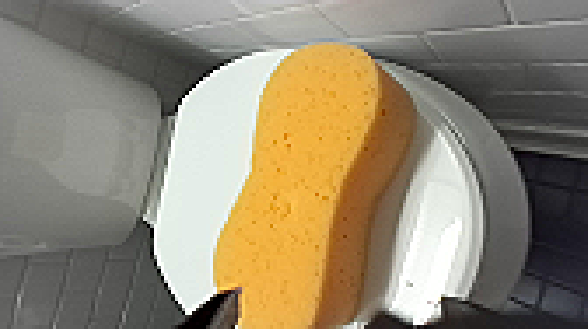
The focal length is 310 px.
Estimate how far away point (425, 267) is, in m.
0.214
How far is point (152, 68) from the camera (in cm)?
73.5
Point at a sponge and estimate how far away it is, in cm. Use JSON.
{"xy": [334, 124], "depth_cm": 21.4}
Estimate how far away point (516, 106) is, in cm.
40.9
